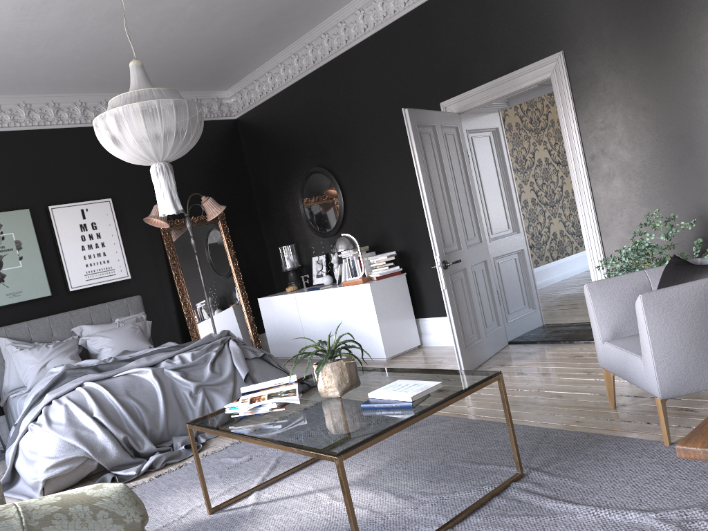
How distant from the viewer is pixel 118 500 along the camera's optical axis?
1404 mm

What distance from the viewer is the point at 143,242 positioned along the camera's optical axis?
26.5ft

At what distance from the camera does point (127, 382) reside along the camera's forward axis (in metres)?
5.24

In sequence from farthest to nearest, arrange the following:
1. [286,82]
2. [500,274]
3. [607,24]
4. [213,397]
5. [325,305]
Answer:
1. [286,82]
2. [325,305]
3. [500,274]
4. [213,397]
5. [607,24]

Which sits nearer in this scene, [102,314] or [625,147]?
[625,147]

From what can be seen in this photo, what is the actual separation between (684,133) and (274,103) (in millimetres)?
5342

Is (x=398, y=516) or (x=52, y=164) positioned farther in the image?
(x=52, y=164)

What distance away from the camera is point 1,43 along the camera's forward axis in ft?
18.9

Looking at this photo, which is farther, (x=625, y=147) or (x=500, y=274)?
(x=500, y=274)

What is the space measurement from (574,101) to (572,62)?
0.31 metres

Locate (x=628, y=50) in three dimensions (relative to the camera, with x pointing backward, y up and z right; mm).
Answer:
(-4738, 1759, 2119)

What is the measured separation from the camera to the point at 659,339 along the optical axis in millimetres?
3026

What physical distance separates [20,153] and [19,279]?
151cm

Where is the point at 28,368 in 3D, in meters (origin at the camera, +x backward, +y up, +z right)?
(-6.49, -0.97, -3.45)

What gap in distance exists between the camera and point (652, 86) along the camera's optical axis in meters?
4.66

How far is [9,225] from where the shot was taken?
7.07 m

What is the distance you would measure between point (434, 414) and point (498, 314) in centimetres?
192

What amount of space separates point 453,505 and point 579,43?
12.7ft

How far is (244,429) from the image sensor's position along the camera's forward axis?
3.11 m

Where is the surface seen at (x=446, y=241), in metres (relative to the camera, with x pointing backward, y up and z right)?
(-5.49, 0.32, 0.83)

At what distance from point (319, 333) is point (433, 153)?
2.92 meters

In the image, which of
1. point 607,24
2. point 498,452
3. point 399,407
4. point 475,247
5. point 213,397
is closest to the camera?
point 399,407

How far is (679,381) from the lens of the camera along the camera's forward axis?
3.04 metres
